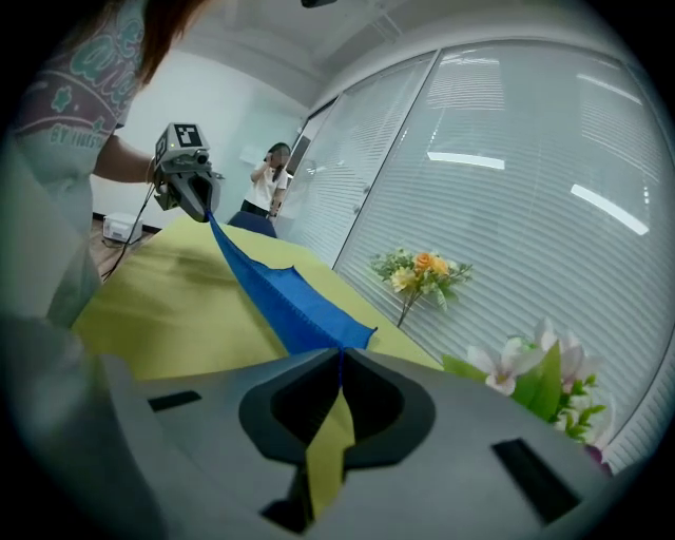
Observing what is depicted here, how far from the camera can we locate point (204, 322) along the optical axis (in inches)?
6.21

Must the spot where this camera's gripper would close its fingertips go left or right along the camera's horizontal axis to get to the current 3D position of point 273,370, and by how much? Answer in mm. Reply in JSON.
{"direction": "left", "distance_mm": 26}

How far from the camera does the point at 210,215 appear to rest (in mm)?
208

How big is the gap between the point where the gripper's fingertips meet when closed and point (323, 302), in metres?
0.249

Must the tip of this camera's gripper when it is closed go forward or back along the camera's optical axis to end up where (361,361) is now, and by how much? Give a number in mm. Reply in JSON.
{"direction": "back", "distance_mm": 21}

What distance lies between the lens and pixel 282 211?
4.692 feet

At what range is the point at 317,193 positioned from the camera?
38.14 inches

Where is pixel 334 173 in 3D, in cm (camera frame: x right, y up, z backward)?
(-3.3, 56.4, -86.7)

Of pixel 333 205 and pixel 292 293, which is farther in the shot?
pixel 333 205

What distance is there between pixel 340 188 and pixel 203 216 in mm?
715

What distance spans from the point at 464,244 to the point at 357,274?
36.7cm

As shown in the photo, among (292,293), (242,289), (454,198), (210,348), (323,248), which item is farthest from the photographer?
(323,248)

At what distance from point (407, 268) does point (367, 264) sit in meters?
0.205

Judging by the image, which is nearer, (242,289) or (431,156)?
(242,289)

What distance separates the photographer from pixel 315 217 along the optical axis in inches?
36.01

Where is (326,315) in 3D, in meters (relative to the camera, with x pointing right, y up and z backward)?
(-0.027, -0.093, -0.299)

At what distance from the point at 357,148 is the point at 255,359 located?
1006 millimetres

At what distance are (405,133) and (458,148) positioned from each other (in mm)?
270

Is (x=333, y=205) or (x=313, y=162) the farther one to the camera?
(x=313, y=162)

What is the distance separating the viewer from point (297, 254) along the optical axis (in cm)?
63.4

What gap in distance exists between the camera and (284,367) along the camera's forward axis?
0.236 feet

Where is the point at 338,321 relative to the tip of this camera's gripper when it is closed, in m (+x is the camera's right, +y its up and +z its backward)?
(0.003, -0.049, -0.186)

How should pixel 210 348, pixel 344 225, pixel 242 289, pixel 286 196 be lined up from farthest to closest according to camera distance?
pixel 286 196
pixel 344 225
pixel 242 289
pixel 210 348

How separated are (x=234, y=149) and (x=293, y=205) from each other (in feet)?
4.876

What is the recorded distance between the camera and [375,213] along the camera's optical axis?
57.8cm

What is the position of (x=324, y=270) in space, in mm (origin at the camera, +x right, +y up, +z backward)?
(-60, -10, -595)

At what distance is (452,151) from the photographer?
378 mm
